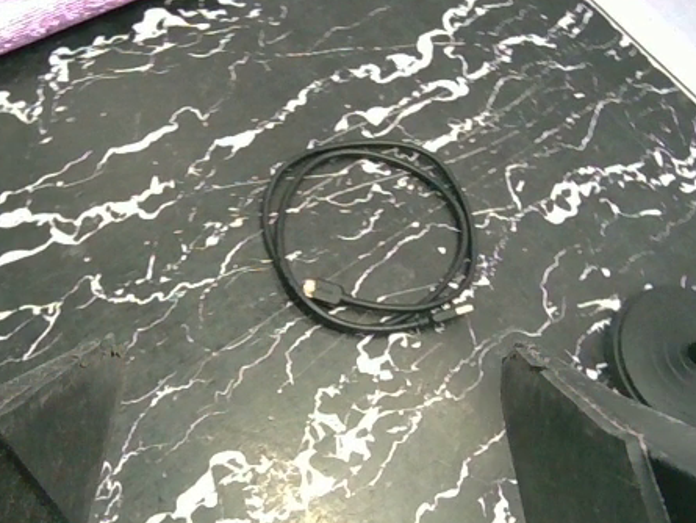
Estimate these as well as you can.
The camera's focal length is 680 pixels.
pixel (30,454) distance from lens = 0.104 meters
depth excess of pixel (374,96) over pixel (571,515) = 0.435 meters
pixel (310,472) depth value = 0.411 meters
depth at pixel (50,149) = 0.474 meters
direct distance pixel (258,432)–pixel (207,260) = 0.121 meters
